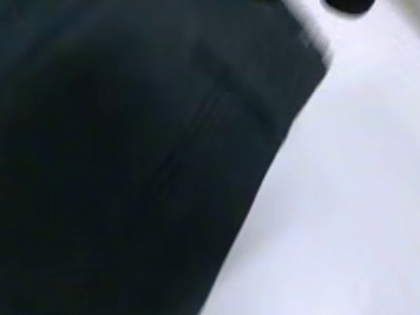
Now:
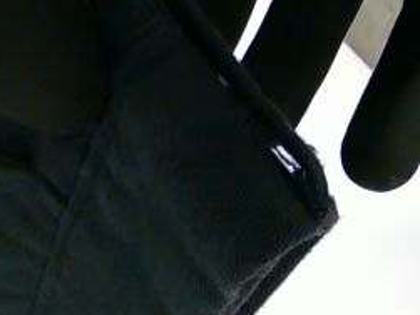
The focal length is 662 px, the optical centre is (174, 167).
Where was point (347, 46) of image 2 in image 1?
out of view
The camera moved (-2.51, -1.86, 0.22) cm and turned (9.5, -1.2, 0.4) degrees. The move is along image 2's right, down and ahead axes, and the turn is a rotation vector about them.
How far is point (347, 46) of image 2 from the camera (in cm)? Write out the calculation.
Match in image 1: out of view, so can't triangulate
Estimated depth ≈ 68.4 cm
